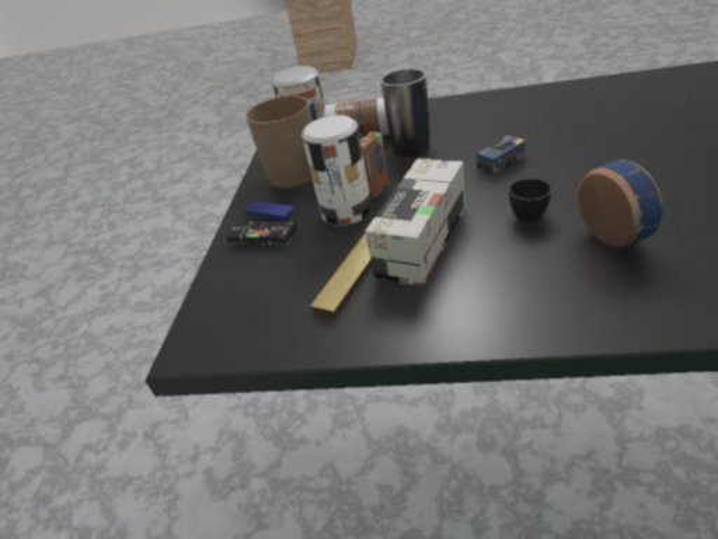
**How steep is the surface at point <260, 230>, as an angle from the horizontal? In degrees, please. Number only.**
3

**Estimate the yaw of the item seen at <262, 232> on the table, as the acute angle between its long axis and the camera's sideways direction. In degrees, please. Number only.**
14

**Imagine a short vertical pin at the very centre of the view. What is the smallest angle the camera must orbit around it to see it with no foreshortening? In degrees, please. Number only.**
38

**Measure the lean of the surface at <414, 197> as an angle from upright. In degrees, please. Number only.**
90

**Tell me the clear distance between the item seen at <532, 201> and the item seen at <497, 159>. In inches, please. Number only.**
3.2

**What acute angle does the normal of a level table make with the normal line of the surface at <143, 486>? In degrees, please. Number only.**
0

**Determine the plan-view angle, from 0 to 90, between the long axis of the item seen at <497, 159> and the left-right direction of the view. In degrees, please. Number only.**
38

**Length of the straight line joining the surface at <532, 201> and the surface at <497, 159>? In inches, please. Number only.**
5.2

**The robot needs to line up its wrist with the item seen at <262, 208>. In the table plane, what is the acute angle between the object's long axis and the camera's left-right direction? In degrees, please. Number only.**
27

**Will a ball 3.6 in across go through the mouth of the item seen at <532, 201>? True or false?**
False

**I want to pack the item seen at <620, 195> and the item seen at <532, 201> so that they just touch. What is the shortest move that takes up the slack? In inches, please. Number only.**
1.2

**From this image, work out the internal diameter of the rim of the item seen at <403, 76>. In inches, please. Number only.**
2.3

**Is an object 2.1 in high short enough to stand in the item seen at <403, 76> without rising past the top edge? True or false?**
True

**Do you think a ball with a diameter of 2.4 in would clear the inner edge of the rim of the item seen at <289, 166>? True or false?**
True

